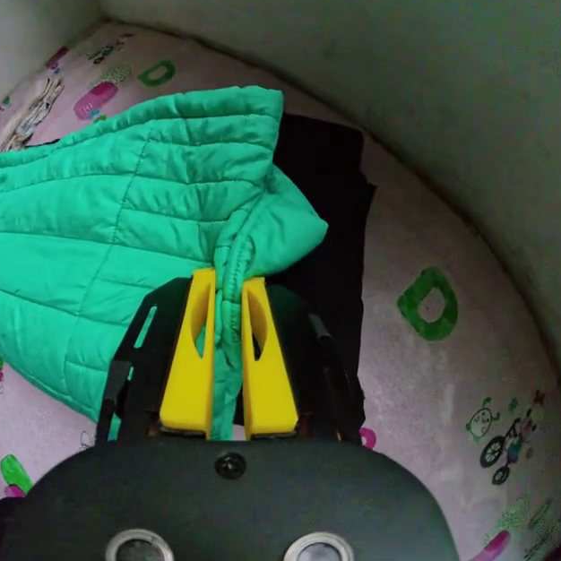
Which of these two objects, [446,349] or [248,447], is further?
[446,349]

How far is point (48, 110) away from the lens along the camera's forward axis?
1.033 ft

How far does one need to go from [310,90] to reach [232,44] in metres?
0.165

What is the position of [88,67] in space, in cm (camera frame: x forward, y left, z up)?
(34.9, 43.7, 52.7)

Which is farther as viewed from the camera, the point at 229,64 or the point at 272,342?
the point at 229,64

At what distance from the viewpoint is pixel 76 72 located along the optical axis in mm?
349

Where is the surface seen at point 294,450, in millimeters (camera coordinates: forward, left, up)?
(50, -5, -38)

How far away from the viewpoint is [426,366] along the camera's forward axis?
0.731 feet

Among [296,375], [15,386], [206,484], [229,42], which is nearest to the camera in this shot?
[206,484]

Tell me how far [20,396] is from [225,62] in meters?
0.588

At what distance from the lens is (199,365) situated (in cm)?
7.2

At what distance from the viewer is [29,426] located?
174mm

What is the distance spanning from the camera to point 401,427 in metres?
0.211

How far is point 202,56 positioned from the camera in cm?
32.5

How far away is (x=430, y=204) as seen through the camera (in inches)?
10.10

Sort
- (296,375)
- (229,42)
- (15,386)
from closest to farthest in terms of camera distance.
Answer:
1. (296,375)
2. (15,386)
3. (229,42)

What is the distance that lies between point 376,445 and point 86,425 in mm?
295

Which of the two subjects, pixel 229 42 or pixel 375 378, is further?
pixel 229 42

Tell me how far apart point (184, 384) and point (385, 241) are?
0.235 m

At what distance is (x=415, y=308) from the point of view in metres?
0.234

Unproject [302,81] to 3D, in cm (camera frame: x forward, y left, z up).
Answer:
(27.7, -4.2, 26.2)

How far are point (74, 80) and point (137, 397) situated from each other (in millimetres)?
727

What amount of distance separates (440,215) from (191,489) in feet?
1.029
